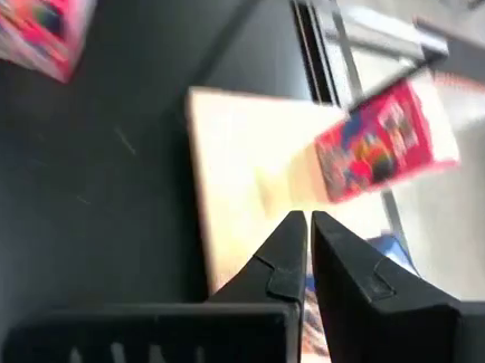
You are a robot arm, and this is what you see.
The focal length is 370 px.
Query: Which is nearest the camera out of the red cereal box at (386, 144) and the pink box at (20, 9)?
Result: The pink box.
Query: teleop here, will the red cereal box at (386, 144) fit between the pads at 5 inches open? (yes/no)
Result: Yes.
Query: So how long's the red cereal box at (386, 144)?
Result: I'd put the red cereal box at (386, 144) at 5.0 inches.
